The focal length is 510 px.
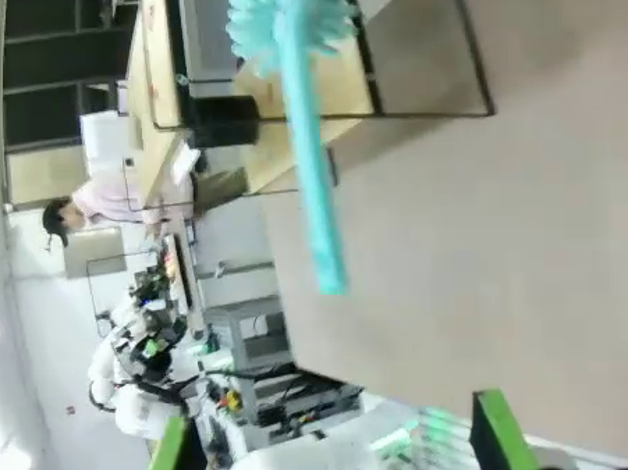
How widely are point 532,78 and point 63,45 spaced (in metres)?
5.561

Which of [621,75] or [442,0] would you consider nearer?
[621,75]

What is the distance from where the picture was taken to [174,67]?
1.529 feet

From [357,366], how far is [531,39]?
861 millimetres

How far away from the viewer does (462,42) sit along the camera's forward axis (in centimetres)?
62.8

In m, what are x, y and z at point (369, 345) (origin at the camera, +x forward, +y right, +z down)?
(1.098, 0.123, 0.243)

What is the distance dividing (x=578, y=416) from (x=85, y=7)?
5807 mm

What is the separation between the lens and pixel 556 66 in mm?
483

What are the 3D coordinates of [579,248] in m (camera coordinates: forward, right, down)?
(0.498, 0.287, 0.011)

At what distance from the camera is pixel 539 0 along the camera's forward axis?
484 millimetres

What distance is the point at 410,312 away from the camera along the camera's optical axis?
35.73 inches

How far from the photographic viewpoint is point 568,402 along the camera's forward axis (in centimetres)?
53.4

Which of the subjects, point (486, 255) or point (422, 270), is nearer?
point (486, 255)

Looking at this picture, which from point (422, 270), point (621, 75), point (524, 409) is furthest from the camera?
point (422, 270)

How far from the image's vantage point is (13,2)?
4.490 metres

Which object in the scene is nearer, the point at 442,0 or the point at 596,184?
the point at 596,184

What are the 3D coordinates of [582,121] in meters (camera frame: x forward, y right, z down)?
(0.466, 0.276, -0.120)

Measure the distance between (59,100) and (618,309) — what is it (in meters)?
5.624

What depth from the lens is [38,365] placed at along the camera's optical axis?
16.417 ft

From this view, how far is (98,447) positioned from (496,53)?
5.871 metres

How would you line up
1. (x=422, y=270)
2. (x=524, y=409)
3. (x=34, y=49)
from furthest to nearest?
(x=34, y=49) → (x=422, y=270) → (x=524, y=409)

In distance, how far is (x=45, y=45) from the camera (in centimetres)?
473.6

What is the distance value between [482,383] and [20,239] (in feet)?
18.197
